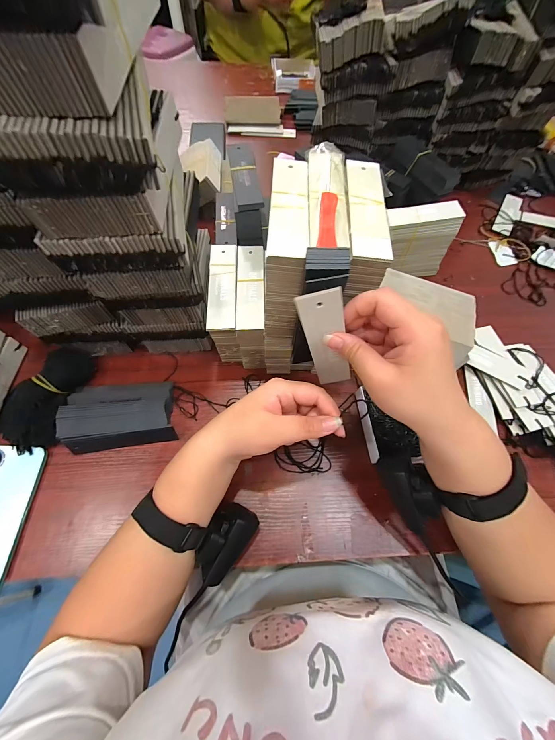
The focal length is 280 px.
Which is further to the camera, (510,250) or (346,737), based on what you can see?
(510,250)

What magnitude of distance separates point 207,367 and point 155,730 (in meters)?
0.325

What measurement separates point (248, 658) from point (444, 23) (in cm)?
77.1

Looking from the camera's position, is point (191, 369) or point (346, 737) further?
point (191, 369)

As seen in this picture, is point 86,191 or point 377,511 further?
point 377,511

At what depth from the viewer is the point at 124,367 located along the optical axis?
399 millimetres

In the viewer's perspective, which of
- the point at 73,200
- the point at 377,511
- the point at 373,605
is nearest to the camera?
the point at 73,200

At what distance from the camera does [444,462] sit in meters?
0.224

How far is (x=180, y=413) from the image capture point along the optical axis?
374 mm

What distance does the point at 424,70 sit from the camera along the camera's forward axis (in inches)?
17.88

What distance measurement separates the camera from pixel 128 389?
1.241ft

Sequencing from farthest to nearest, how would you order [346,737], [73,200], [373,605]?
[373,605]
[73,200]
[346,737]

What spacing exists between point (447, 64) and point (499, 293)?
1.229 ft

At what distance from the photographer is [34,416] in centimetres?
32.8

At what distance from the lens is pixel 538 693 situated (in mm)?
165

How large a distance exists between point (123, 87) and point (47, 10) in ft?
0.175

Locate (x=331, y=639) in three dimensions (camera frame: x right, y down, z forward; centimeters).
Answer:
(3.8, 19.0, 19.9)

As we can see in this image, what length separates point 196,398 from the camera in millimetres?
388

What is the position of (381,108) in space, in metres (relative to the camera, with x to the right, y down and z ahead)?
(0.177, -0.446, 0.482)

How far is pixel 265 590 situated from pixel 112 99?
478 millimetres

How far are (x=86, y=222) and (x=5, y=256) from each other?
12.2 centimetres

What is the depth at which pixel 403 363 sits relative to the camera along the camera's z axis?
19.4 centimetres

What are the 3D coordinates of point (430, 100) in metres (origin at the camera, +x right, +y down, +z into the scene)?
(0.257, -0.452, 0.473)
